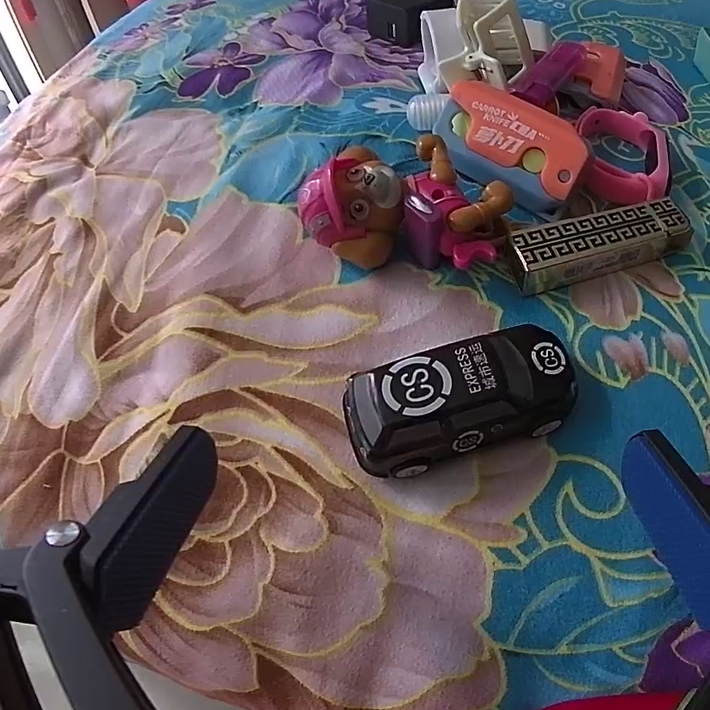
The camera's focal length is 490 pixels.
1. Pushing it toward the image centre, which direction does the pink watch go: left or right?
left
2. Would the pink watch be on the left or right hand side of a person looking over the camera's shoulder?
right
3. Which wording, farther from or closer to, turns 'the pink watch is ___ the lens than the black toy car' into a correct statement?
farther from
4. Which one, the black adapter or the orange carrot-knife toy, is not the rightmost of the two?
the black adapter
